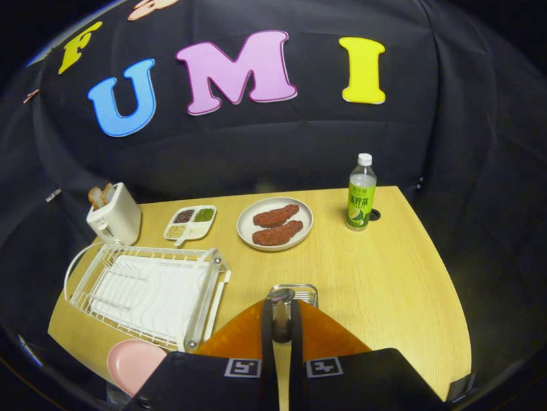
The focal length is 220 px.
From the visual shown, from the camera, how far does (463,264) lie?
1.900 feet

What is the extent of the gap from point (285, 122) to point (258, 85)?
15.8 cm

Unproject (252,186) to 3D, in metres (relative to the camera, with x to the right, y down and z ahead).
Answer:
(-0.076, -0.082, 0.782)

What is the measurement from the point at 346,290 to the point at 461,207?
627 millimetres

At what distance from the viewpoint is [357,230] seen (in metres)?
0.52

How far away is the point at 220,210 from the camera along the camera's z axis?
0.68 meters

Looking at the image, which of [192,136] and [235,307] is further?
[192,136]

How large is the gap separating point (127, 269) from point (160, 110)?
1.862 ft

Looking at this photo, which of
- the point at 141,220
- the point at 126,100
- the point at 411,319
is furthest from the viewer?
the point at 141,220

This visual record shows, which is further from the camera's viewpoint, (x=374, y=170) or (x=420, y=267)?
(x=374, y=170)

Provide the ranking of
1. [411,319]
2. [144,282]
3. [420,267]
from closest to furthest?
[411,319] → [420,267] → [144,282]

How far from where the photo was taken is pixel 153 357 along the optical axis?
261 mm

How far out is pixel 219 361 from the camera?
60 millimetres

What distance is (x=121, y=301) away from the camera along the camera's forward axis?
38.4 centimetres

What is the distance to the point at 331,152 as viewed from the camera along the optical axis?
27.36 inches

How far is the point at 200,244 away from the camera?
1.817 ft

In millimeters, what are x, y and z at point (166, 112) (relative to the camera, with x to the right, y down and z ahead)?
(-354, -354, 582)

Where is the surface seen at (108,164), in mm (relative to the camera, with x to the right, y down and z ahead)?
(-692, -207, 689)

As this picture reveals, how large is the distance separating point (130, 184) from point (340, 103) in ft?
2.85

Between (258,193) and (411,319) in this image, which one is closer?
(411,319)

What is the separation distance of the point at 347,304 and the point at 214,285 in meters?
0.28

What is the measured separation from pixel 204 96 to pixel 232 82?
0.320 feet

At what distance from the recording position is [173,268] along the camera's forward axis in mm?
464
